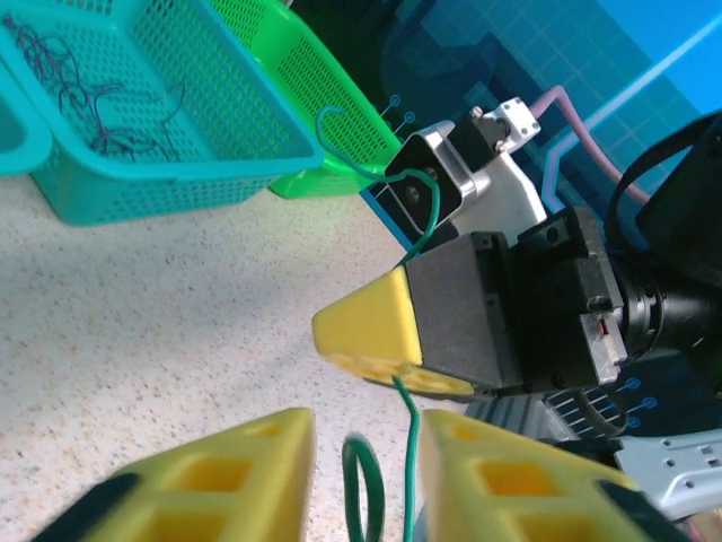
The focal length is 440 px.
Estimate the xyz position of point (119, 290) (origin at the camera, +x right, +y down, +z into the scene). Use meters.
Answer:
(-0.187, 0.016, 0.338)

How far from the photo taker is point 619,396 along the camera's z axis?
26.01 inches

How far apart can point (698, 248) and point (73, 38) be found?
0.586 meters

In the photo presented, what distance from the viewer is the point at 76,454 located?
10.15 inches

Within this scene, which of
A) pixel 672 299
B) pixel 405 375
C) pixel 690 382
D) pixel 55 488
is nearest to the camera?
pixel 405 375

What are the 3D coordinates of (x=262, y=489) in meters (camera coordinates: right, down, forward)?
(-0.014, 0.030, 0.061)

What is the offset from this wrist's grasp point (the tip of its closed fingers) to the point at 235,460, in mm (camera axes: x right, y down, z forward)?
(-22, -4, -23)

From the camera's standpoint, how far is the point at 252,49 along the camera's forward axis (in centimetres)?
73.4

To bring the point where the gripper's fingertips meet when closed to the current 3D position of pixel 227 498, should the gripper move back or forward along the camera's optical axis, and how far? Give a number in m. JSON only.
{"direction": "back", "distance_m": 0.034}

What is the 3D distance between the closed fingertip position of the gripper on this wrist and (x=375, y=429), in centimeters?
35.7

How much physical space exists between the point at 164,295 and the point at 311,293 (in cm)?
16.8

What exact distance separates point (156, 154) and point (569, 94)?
53.1 cm

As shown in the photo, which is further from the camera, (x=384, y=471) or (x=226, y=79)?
(x=226, y=79)

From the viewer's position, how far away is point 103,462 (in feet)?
0.868

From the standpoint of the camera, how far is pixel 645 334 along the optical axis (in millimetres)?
192

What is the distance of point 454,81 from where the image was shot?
2.165ft

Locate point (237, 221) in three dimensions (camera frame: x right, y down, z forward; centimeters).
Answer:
(-13.4, -5.3, 47.8)

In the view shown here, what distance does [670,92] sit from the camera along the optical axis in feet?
1.787

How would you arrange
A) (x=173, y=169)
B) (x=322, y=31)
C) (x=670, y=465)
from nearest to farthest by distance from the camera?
(x=173, y=169) → (x=670, y=465) → (x=322, y=31)

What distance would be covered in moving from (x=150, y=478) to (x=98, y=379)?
27.3 centimetres

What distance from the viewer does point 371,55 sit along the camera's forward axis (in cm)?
70.5

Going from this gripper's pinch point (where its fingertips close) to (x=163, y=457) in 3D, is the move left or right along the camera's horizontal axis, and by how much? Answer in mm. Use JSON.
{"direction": "left", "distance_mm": 33}

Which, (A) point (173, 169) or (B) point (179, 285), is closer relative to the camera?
(A) point (173, 169)

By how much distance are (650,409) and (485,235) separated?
2.120 feet

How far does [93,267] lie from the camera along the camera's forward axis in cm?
33.5

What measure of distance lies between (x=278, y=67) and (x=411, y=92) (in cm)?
23.8

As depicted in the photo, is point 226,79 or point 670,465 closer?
point 670,465
